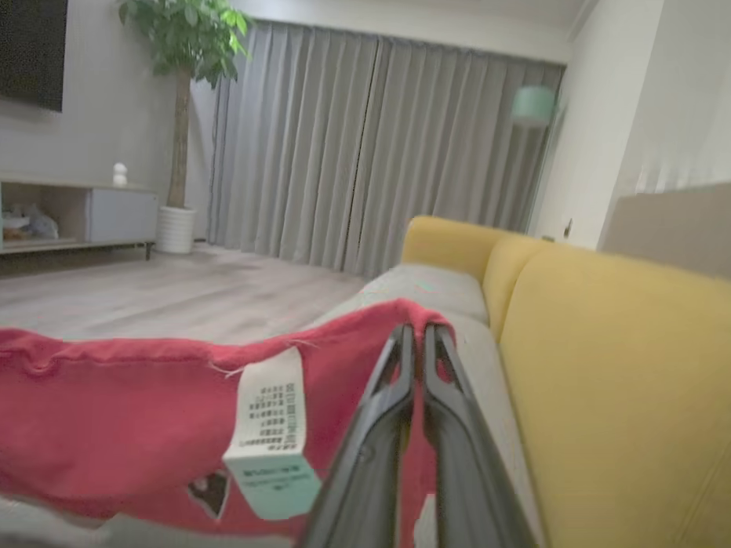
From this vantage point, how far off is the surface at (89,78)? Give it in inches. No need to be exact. Around 106 in.
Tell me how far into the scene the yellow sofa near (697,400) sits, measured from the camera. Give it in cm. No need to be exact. Estimated at 30 cm.
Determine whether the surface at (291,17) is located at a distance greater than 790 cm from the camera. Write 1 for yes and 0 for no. 0
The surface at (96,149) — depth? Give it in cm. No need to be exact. It's about 285 cm away.
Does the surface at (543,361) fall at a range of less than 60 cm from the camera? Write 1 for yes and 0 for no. 0
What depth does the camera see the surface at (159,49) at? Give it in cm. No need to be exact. 300 cm, roughly.
